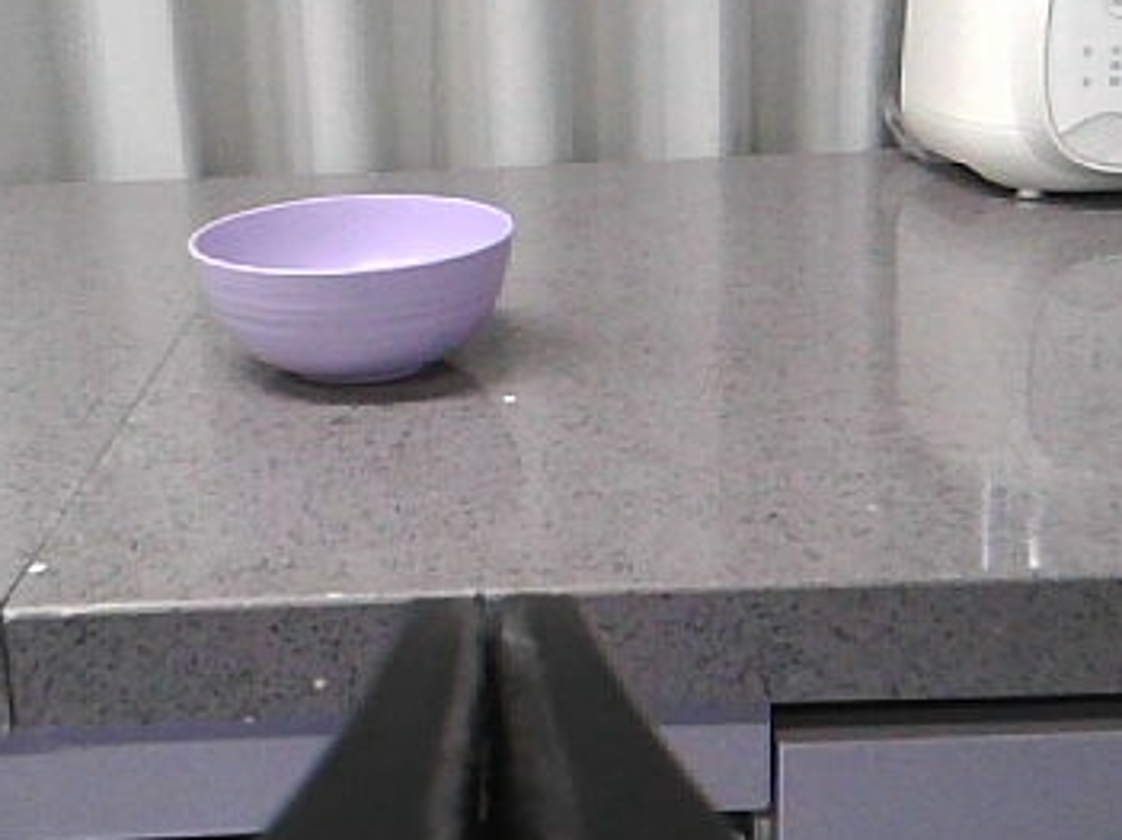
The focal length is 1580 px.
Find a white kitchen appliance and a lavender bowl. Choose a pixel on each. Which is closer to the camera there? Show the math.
White kitchen appliance: pixel (1117, 17), depth ≈ 81.9 cm
Lavender bowl: pixel (343, 289), depth ≈ 57.9 cm
Compare the depths: 57.9 < 81.9
Answer: lavender bowl
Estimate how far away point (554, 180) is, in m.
1.00
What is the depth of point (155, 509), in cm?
51.9
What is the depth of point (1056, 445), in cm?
53.9
